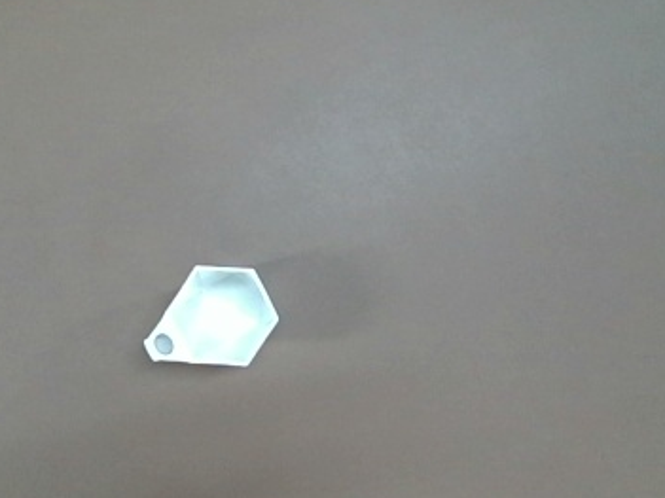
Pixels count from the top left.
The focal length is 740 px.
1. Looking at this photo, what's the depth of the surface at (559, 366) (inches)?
26.7in.
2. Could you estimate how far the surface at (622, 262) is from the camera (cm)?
68.0cm.
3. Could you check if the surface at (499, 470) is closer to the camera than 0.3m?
No.
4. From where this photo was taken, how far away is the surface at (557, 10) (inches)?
26.6in.
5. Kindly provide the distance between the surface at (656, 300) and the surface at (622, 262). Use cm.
4.7cm.
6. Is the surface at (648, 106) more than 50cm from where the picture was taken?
Yes.
